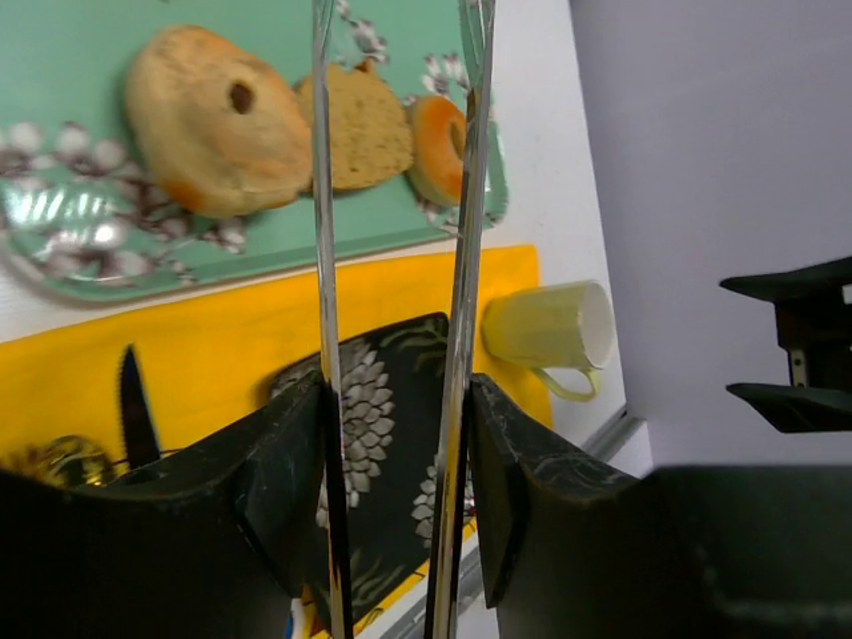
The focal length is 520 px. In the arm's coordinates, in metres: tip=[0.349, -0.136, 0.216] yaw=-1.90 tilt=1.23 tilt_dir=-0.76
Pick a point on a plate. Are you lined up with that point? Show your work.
Plate: at (89, 226)
Where the gripper would land, going straight down: (126, 389)
Offset right in the image ≈ -0.025 m
Offset up in the image ≈ 0.083 m
Image right, in the arm's axes = (cos(yaw), sin(yaw)) = (cos(-1.90), sin(-1.90)) = (-0.323, -0.946)
Image up, in the arm's axes = (-sin(yaw), cos(yaw)) = (0.946, -0.323)
Move = offset right × image right + offset up × image up = -0.025 × (-0.323, -0.946) + 0.083 × (0.946, -0.323) = (0.087, -0.003) m
Target = tip + move = (0.349, -0.136) + (0.087, -0.003) = (0.436, -0.139) m
Length of the move = √(0.087² + (-0.003)²) = 0.087 m
Lined up (within 0.02 m)? 0.087 ≥ 0.02, so no
